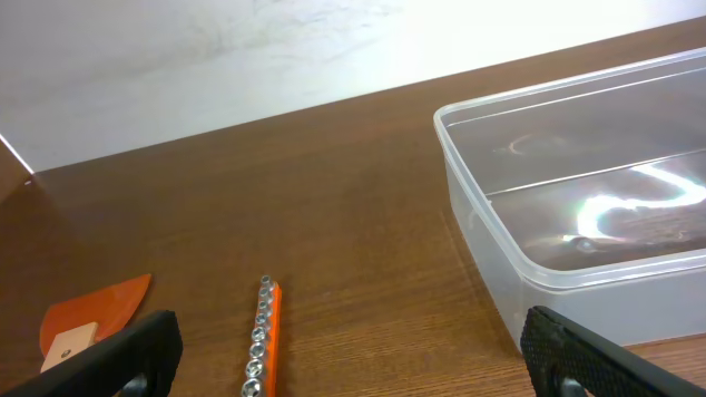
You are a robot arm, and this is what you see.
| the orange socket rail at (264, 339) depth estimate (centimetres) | 27 |
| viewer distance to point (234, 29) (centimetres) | 55 |
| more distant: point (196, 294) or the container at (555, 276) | point (196, 294) |
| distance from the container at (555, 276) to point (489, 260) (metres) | 0.07 |
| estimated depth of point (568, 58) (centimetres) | 56 |
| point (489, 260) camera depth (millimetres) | 237 |
